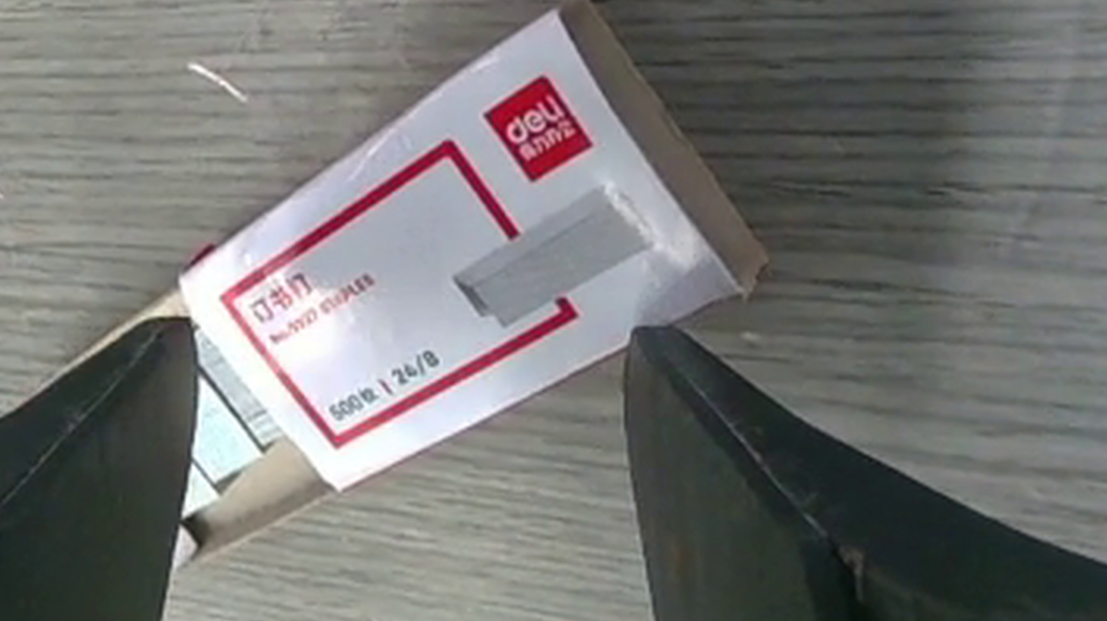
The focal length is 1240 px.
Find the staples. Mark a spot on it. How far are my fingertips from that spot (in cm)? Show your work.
Where the fingertips would meet: at (407, 353), depth ≈ 14.9 cm
Staples: at (459, 255), depth ≈ 15.1 cm
Ahead = object depth - fingertip depth = 15.1 - 14.9 = 0.2 cm
Right of the fingertips ≈ 0.6 cm
Down from the fingertips ≈ -1.2 cm
Straight-line distance = √(ahead² + right² + down²) = √(0.2² + 0.6² + (-1.2)²) = 1.4 cm
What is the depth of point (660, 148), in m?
0.140
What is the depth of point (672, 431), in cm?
12.0
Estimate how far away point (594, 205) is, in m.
0.141
